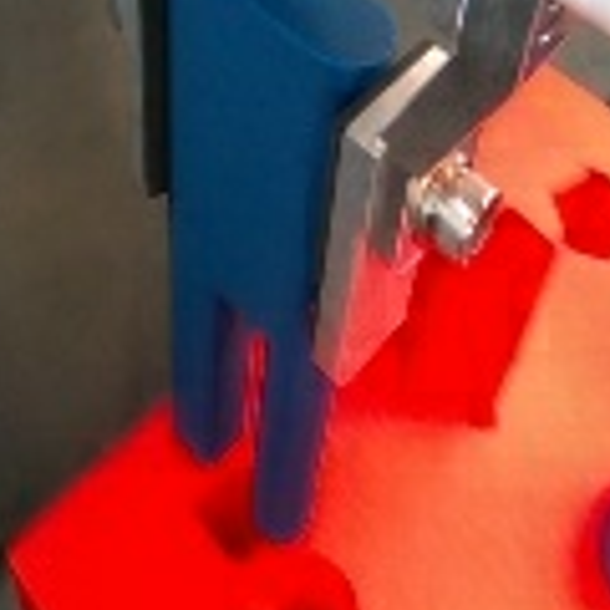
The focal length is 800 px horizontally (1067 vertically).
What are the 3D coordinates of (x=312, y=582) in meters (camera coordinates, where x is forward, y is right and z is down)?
(0.190, 0.002, 0.050)

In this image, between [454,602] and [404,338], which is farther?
[404,338]

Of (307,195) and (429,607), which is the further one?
(429,607)

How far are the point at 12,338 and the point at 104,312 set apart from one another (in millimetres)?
29

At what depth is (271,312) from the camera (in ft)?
0.48

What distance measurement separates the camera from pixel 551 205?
184 millimetres

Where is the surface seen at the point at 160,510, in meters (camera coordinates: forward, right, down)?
(0.188, -0.035, 0.037)

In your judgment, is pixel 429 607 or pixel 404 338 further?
pixel 404 338

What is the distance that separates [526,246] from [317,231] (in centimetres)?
6.7

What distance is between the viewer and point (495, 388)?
0.21 metres

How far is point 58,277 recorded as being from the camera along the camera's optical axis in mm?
231

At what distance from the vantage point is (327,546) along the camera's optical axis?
0.19m

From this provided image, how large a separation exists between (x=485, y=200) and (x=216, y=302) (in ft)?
0.21

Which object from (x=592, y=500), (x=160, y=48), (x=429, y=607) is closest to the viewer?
(x=160, y=48)

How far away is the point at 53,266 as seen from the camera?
23.0cm

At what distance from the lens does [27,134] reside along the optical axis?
0.23m

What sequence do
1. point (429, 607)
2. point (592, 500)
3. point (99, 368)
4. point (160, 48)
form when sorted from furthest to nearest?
1. point (99, 368)
2. point (592, 500)
3. point (429, 607)
4. point (160, 48)

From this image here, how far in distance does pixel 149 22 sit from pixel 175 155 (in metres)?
0.02

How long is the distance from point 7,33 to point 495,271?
14.1cm

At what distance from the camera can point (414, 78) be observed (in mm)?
117

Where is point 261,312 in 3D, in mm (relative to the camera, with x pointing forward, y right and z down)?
(149, -8, 1)

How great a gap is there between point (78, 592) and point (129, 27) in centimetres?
9.4

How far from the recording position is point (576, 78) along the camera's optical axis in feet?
1.18
